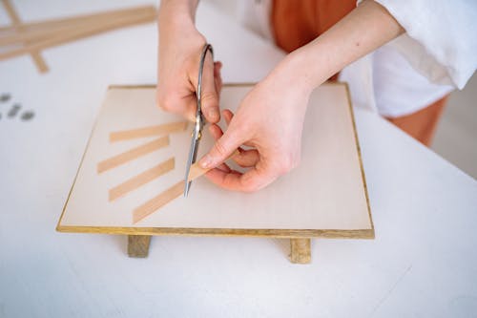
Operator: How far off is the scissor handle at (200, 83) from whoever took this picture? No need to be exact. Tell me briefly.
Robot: 50 cm, roughly.
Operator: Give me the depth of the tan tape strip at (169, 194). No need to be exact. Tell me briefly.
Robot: The tan tape strip at (169, 194) sits about 51 cm away.
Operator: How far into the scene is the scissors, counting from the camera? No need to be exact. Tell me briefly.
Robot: Maybe 51 cm.
